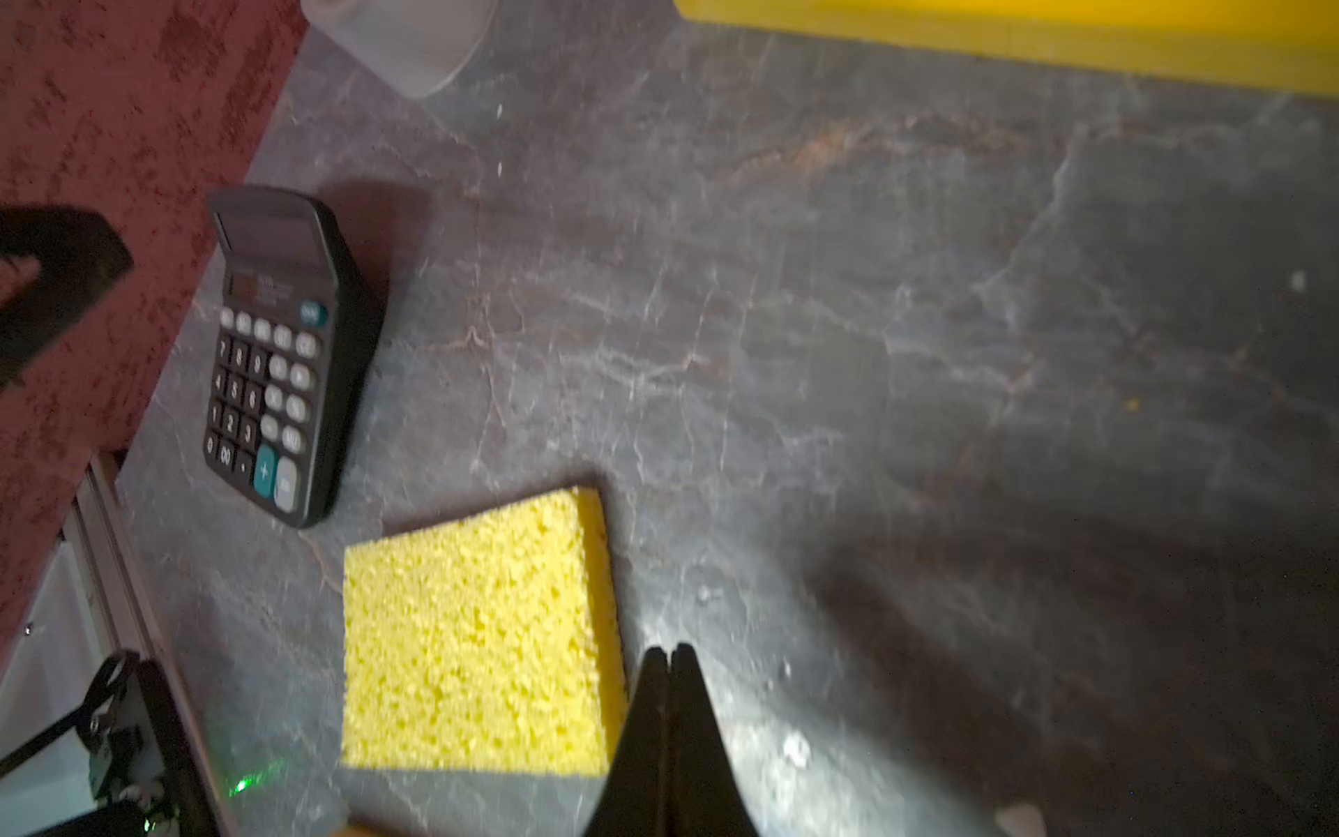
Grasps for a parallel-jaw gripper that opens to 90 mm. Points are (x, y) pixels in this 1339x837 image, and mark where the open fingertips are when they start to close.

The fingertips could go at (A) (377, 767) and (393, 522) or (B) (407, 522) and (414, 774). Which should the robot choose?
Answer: B

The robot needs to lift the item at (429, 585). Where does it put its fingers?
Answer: [[466, 504], [483, 781]]

